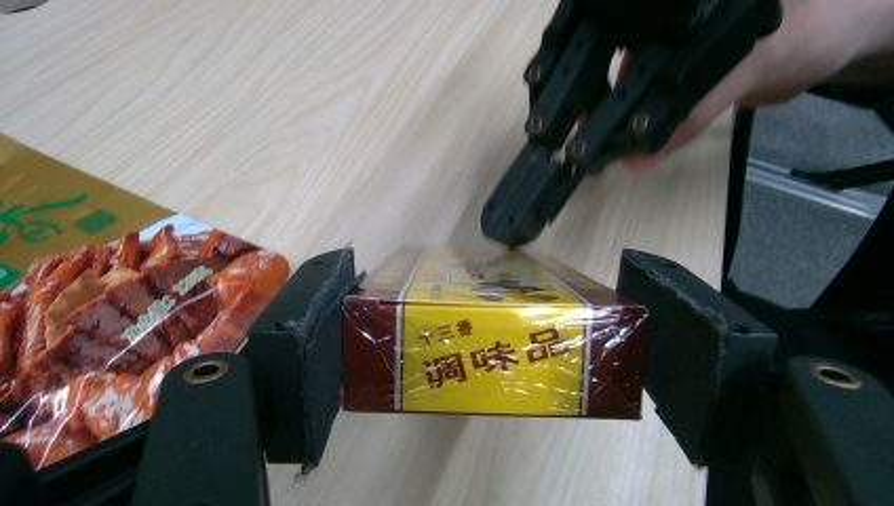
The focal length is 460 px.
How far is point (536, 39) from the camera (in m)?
0.348
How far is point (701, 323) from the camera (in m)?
0.067
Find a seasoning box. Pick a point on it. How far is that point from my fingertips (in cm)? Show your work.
Where the fingertips would meet: pixel (488, 279), depth ≈ 11.2 cm
Seasoning box: pixel (488, 334), depth ≈ 7.2 cm
Ahead = object depth − fingertip depth = 7.2 − 11.2 = -4.0 cm
Right of the fingertips ≈ -0.4 cm
Down from the fingertips ≈ 0.6 cm
Distance = √(ahead² + right² + down²) = √((-4.0)² + (-0.4)² + 0.6²) = 4.1 cm
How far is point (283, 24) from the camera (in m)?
0.340
